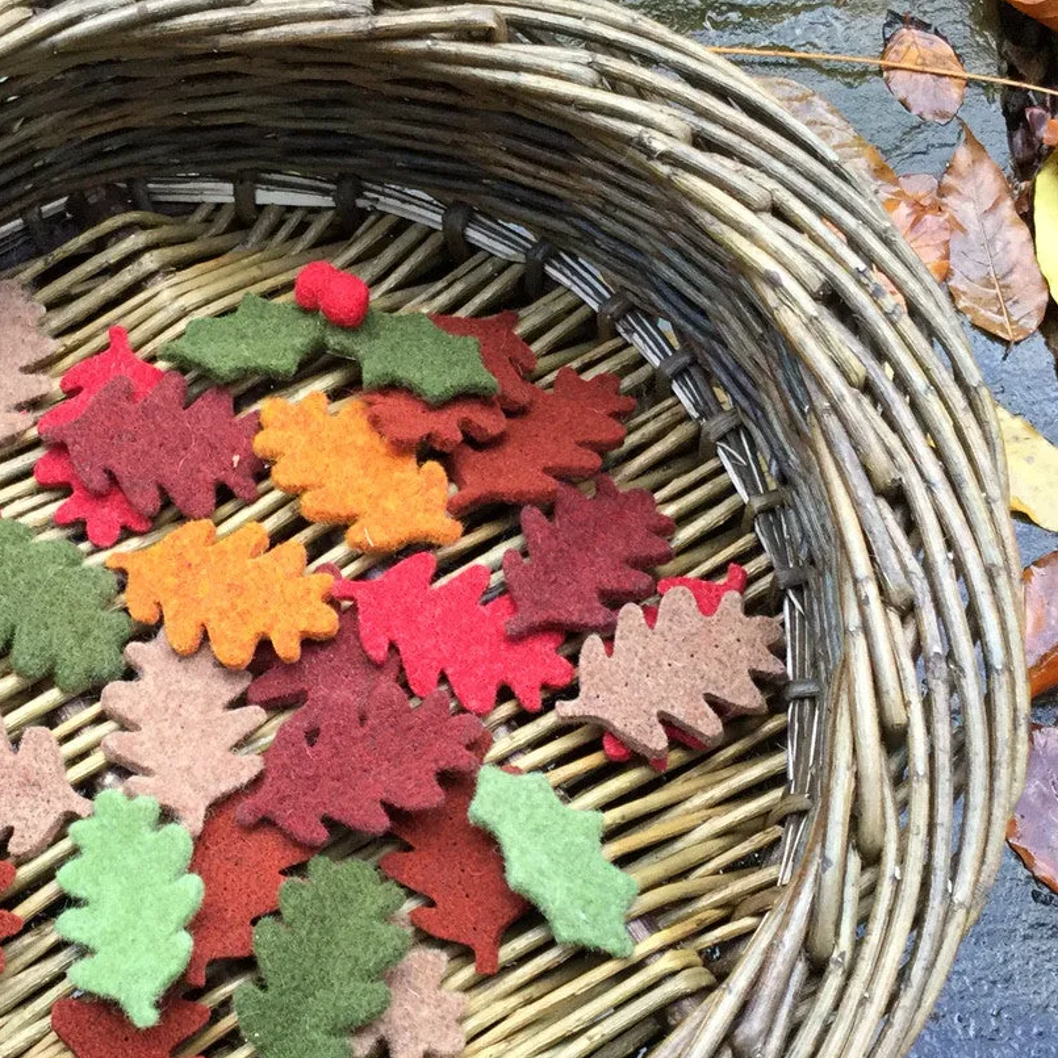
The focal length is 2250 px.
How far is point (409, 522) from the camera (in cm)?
73.7
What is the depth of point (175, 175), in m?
0.782
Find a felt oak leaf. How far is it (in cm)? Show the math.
Position in the image: (129, 904)
Edges: (126, 795), (134, 1025)
Apparent size = √((134 − 126)² + (1025 − 795)²) = 230 px
Real size ≈ 6.9 cm
Distance from the camera = focal length × real size / apparent size = 2250 × 6.9 / 230 = 67.5 cm
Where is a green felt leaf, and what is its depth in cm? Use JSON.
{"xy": [321, 971], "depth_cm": 66.3}
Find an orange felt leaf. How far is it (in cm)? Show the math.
Position in the image: (355, 475)
Edges: (262, 412), (451, 540)
Apparent size = √((451 − 262)² + (540 − 412)²) = 228 px
Real size ≈ 7.5 cm
Distance from the camera = focal length × real size / apparent size = 2250 × 7.5 / 228 = 74.0 cm
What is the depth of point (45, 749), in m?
0.706
